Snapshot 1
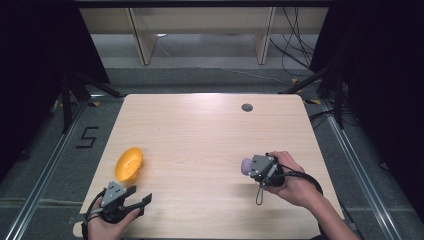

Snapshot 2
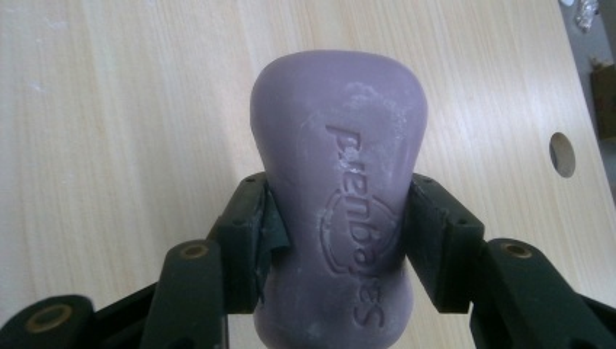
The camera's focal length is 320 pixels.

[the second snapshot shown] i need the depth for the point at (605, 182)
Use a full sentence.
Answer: The distance between the camera and the point at (605, 182) comes out to 37cm.
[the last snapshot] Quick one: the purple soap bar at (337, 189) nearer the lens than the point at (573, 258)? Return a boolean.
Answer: true
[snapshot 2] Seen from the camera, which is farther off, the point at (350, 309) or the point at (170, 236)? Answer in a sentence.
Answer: Comparing the point at (350, 309) with the point at (170, 236), the object at greater depth is the point at (170, 236).
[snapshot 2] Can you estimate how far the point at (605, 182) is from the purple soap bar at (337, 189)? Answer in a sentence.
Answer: The distance from the purple soap bar at (337, 189) to the point at (605, 182) is 46cm.
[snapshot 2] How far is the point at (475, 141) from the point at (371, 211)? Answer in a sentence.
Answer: The real-world distance between the point at (475, 141) and the point at (371, 211) is approximately 25cm.
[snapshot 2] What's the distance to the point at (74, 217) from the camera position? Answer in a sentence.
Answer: The estimated depth of the point at (74, 217) from the camera is 14cm.
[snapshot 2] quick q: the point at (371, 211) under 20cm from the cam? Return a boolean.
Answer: true
